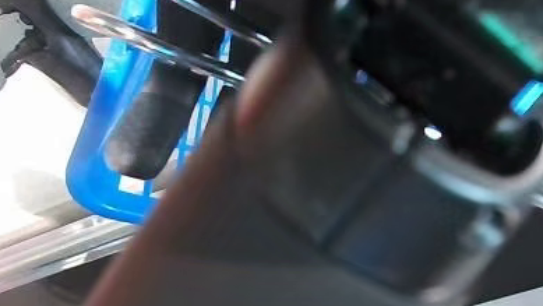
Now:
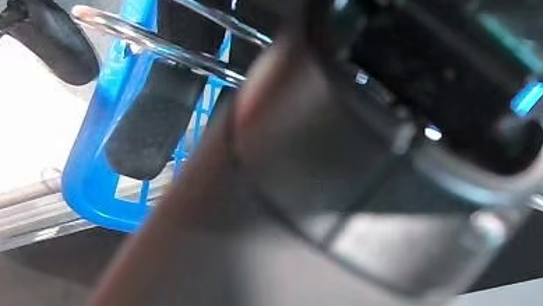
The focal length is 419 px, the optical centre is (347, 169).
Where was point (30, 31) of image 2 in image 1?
[48, 59]
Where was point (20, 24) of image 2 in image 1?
[38, 53]
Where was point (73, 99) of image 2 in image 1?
hidden
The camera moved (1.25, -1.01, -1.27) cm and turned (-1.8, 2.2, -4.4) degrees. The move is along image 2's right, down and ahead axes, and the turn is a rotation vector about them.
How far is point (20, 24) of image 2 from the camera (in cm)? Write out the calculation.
Same point in image 1: (38, 53)
Lens distortion: small
With the camera's turn undone = (38, 53) rotated by (1.8, -2.2, 4.4) degrees = (20, 10)
Parallax in y = 10 - 24 = -14 px
Pixels from centre = 10 - 169 = -159 px
Depth = (focal length * move down - pixels from centre * move ahead) / parallax = (419 * (-1.01) - (-159) * (-1.27)) / (-14) = (-423.19 - 201.93) / (-14) = -625.12 / (-14) = 44.7 cm
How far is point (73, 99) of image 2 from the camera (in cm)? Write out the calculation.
Same point in image 1: hidden, so can't triangulate
Estimated depth: about 52.8 cm
